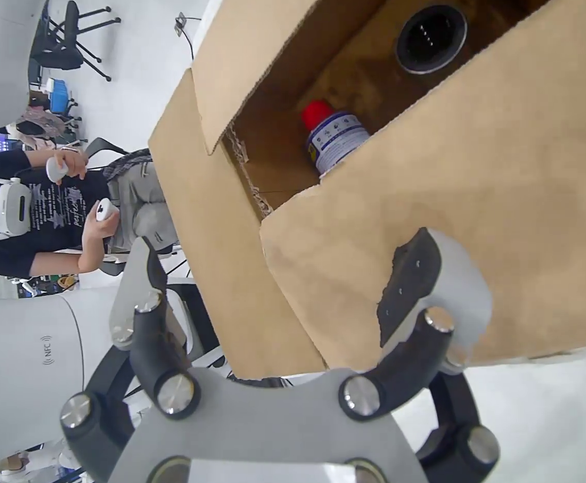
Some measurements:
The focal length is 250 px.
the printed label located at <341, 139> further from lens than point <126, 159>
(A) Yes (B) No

B

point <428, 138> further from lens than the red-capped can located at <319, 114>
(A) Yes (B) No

B

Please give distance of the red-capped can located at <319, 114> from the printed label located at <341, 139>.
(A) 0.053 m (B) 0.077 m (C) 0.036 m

A

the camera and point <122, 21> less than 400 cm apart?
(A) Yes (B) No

A

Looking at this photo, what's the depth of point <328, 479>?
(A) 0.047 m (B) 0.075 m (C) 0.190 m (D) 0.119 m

A

